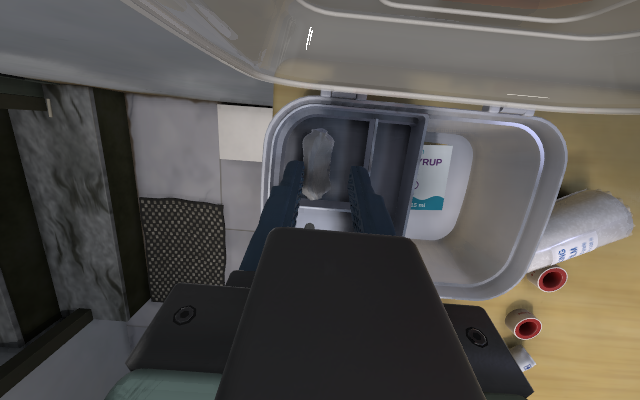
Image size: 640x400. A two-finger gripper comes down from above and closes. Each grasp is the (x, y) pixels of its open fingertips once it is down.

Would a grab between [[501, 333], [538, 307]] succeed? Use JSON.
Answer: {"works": true}

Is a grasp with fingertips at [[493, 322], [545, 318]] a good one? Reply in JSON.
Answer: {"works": true}

